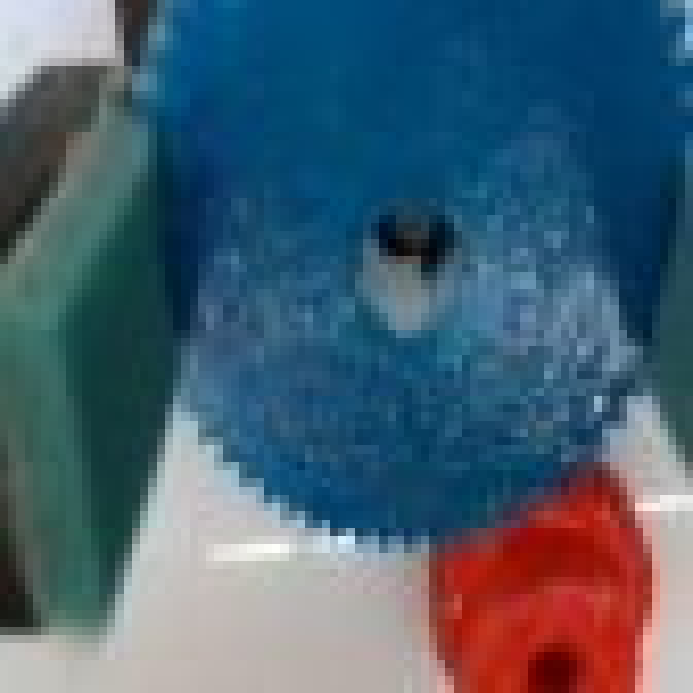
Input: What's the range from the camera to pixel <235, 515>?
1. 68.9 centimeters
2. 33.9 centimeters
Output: 2
